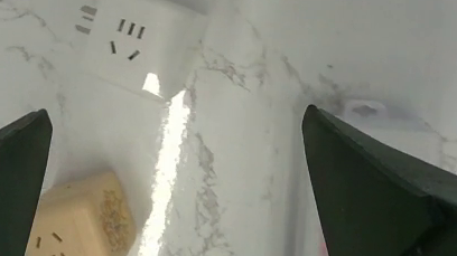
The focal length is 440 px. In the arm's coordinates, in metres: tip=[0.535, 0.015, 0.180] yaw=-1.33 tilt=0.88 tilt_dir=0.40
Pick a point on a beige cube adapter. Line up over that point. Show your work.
Beige cube adapter: pixel (82, 236)
Where the gripper would land: (223, 87)
Offset right in the image ≈ -0.084 m
Offset up in the image ≈ -0.092 m
Image right, in the arm's axes = (cos(yaw), sin(yaw)) = (cos(-1.33), sin(-1.33)) = (0.238, -0.971)
Image up, in the arm's axes = (-sin(yaw), cos(yaw)) = (0.971, 0.238)
Move = offset right * image right + offset up * image up = -0.084 * (0.238, -0.971) + (-0.092) * (0.971, 0.238) = (-0.109, 0.060) m
Target = tip + move = (0.535, 0.015) + (-0.109, 0.060) = (0.426, 0.075) m
Distance to move = sqrt((-0.109)^2 + 0.060^2) = 0.124 m
Lined up already (within 0.02 m)? 0.124 >= 0.02, so no
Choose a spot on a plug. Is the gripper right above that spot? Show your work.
Plug: pixel (145, 38)
Where the gripper would land: (223, 87)
Offset right in the image ≈ -0.037 m
Offset up in the image ≈ 0.032 m
Image right, in the arm's axes = (cos(yaw), sin(yaw)) = (cos(-1.33), sin(-1.33)) = (0.238, -0.971)
Image up, in the arm's axes = (-sin(yaw), cos(yaw)) = (0.971, 0.238)
Move = offset right * image right + offset up * image up = -0.037 * (0.238, -0.971) + 0.032 * (0.971, 0.238) = (0.022, 0.044) m
Target = tip + move = (0.535, 0.015) + (0.022, 0.044) = (0.557, 0.059) m
Distance to move = sqrt(0.022^2 + 0.044^2) = 0.049 m
Lined up (within 0.02 m)? 0.049 >= 0.02, so no
